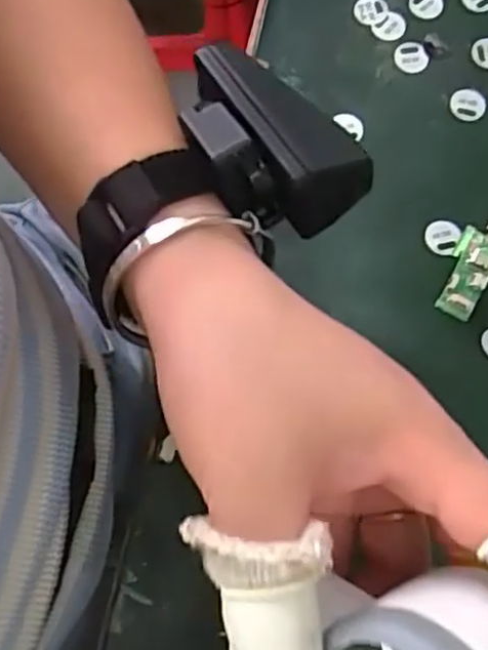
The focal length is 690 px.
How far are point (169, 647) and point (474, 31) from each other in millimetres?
340

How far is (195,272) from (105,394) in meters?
0.184

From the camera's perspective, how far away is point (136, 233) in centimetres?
21.0

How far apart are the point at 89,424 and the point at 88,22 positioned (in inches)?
7.55

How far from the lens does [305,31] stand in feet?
1.193

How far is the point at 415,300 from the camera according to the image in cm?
32.6

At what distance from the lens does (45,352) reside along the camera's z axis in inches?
12.11

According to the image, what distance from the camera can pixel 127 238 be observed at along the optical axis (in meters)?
0.211

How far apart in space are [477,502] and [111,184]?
14.1cm

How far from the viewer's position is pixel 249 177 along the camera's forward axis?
0.217m

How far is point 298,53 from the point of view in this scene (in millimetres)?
358

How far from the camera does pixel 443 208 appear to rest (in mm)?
336

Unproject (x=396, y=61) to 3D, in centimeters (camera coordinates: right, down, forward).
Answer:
(7.8, -13.7, 36.0)

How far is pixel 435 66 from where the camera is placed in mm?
361

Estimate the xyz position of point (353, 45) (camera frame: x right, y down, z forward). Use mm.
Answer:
(56, -146, 361)

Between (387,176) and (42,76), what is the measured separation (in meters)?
0.171

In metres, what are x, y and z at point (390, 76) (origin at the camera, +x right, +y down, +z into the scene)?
(0.074, -0.127, 0.357)

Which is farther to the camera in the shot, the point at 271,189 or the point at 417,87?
the point at 417,87

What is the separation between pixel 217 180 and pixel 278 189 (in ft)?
0.063
